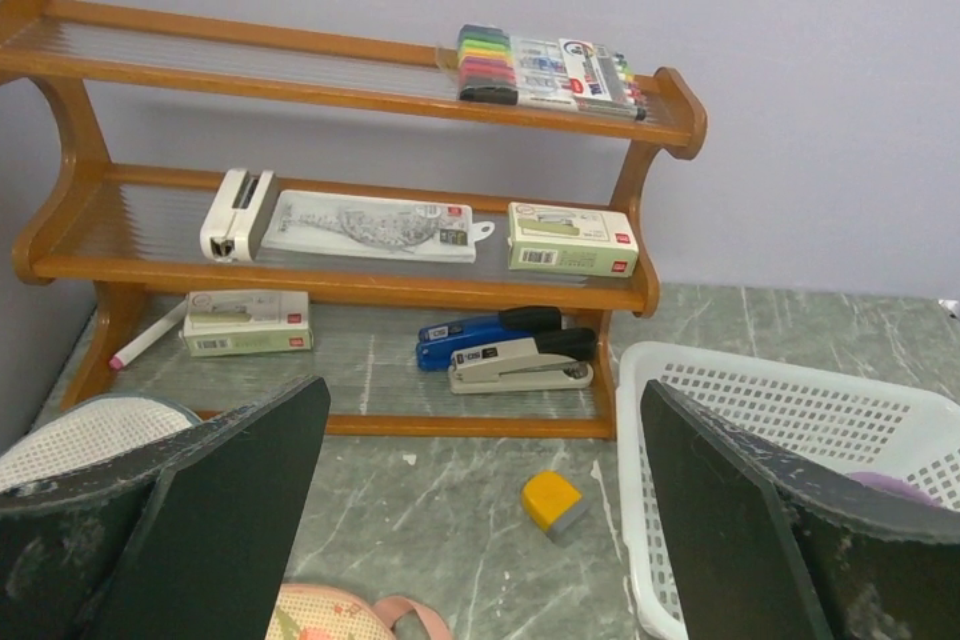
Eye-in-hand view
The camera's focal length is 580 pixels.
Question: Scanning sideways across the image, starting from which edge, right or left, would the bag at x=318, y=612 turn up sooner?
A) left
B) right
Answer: A)

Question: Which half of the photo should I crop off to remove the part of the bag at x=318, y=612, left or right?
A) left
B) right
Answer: A)

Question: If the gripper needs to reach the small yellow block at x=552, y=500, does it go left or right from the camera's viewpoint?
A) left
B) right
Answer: B)

